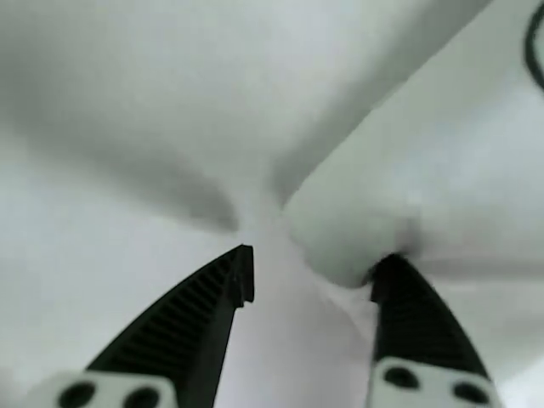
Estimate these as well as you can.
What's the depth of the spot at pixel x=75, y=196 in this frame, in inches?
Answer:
The camera is 5.3 inches from the spot at pixel x=75, y=196.
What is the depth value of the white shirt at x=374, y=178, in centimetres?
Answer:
Looks like 12.8 centimetres.
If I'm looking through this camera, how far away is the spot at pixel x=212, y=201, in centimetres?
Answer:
About 13.5 centimetres.
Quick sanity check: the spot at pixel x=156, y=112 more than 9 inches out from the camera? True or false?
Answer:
False.
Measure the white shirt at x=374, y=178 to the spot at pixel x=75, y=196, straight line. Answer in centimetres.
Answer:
I get 10.4 centimetres.
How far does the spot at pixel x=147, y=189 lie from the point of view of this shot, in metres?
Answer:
Around 0.133 metres.
